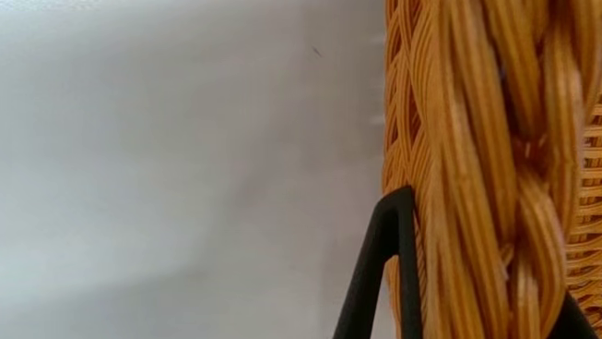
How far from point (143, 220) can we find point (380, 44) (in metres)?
0.07

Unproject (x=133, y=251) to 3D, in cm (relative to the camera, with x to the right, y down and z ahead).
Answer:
(-3.6, 1.8, 13.7)

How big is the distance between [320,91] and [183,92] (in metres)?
0.03

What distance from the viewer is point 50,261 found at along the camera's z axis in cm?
13.2

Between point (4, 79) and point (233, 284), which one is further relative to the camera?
point (233, 284)

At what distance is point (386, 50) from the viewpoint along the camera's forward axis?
0.477 ft

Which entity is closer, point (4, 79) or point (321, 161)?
point (4, 79)

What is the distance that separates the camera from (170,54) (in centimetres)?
13.1

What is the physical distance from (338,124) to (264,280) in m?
0.04

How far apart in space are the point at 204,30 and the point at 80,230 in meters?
0.05

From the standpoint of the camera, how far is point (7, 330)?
13.3 centimetres

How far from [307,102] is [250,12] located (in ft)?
0.08

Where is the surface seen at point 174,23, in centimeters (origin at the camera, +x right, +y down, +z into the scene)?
(-2.5, -2.9, 13.0)

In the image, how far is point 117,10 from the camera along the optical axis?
125 mm

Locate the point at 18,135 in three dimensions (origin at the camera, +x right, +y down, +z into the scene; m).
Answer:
(-0.053, -0.006, 0.125)

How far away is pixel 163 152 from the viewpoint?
0.443 feet

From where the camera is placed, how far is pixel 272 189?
14.6 cm

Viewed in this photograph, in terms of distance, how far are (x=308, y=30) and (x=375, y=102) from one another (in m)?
0.02

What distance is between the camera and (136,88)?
130 mm

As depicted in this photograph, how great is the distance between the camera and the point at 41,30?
122 mm
